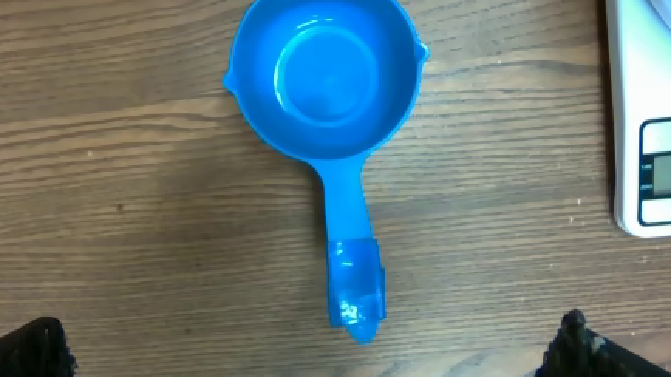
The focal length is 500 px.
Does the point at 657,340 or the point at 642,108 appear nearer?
the point at 642,108

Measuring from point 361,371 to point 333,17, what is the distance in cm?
19.6

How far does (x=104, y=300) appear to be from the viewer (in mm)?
285

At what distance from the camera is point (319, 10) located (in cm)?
25.3

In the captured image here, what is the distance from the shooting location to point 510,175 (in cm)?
27.7

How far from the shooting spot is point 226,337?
0.943ft

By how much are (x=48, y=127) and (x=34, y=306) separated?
10.5 cm

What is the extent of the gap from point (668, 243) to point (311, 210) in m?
0.196

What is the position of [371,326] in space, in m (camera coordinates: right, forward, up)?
(0.017, 0.236, -0.064)

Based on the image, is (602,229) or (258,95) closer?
(258,95)

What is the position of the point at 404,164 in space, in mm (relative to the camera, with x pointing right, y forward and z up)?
(37, 277, 13)

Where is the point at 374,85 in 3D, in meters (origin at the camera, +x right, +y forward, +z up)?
(0.021, 0.267, 0.055)

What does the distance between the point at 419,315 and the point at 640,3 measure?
0.639 ft

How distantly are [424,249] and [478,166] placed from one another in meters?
0.054

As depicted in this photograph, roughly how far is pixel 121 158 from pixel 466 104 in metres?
0.193

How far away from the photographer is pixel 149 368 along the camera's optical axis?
0.950 ft

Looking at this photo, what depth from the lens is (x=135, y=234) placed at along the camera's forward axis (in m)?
0.281

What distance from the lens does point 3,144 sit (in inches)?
10.87

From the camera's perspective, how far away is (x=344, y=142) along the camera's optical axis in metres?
0.256

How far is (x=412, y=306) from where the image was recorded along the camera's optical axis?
285 millimetres

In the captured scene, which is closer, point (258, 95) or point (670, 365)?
point (258, 95)
